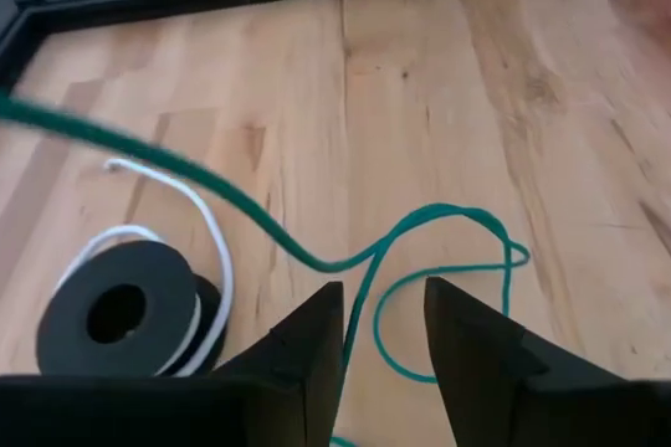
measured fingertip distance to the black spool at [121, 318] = 126mm
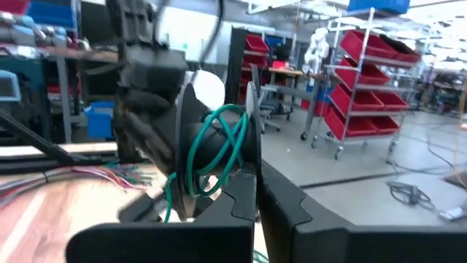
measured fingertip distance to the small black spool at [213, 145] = 25mm
